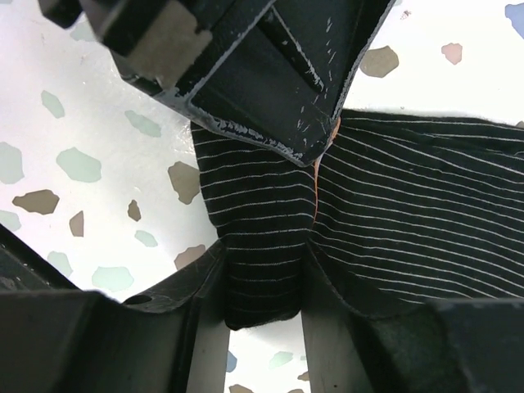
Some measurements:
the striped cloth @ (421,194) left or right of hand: right
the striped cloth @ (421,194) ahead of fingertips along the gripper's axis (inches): 0.7
